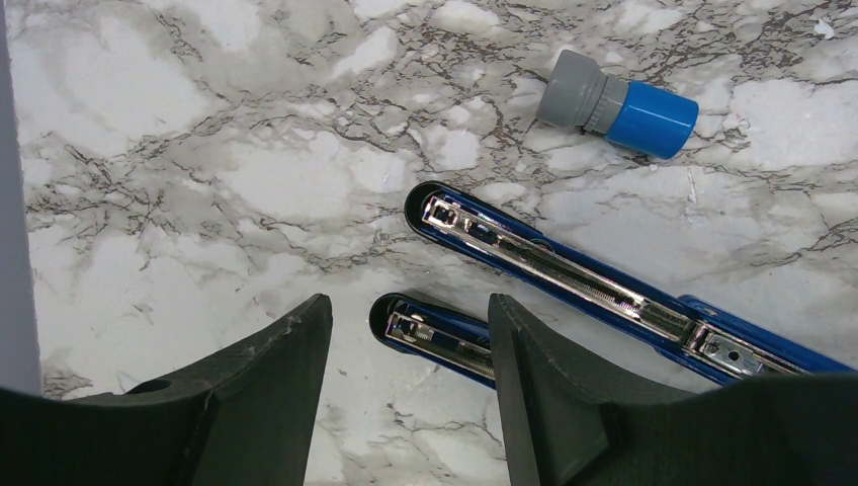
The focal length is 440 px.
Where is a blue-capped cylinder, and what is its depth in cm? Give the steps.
Position in the image: (645, 116)
Edges: (548, 82), (687, 138)
Apparent size = √((687 - 548)² + (138 - 82)²) = 150 px
Physical size ≈ 6.4 cm
Distance = focal length × physical size / apparent size = 440 × 6.4 / 150 = 18.8 cm
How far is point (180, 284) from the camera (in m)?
0.27
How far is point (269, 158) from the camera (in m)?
0.25
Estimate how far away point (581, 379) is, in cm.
7.7
